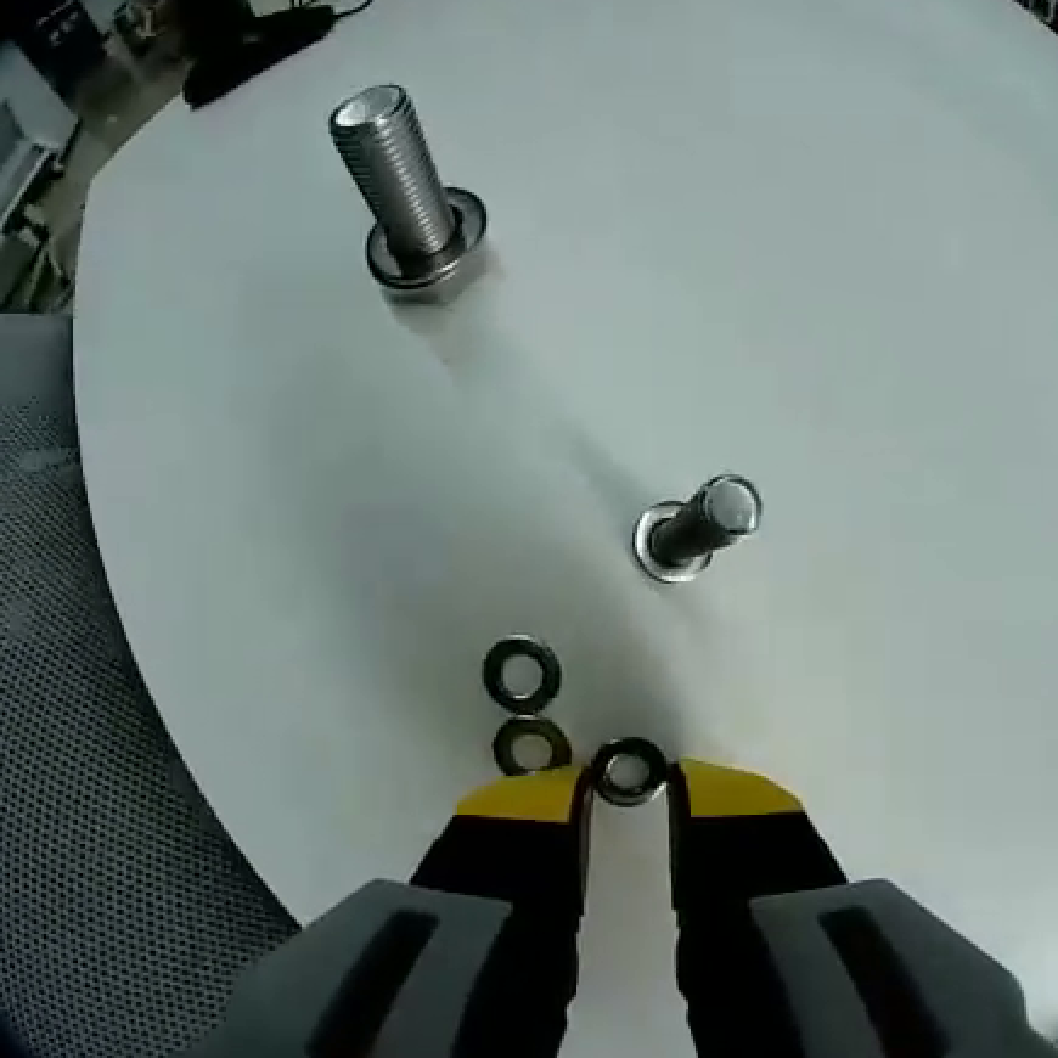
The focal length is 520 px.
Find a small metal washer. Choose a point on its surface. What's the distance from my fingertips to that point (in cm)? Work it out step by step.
Where the fingertips would meet: pixel (649, 749), depth ≈ 12.8 cm
Small metal washer: pixel (516, 645), depth ≈ 12.3 cm
Forward = object depth - fingertip depth = 12.3 - 12.8 = -0.5 cm
Right of the fingertips ≈ -3.3 cm
Down from the fingertips ≈ -2.9 cm
Distance = sqrt(forward^2 + right^2 + down^2) = sqrt((-0.5)^2 + (-3.3)^2 + (-2.9)^2) = 4.4 cm
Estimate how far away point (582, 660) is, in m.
0.124
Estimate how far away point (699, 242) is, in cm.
13.7
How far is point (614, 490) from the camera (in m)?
0.128
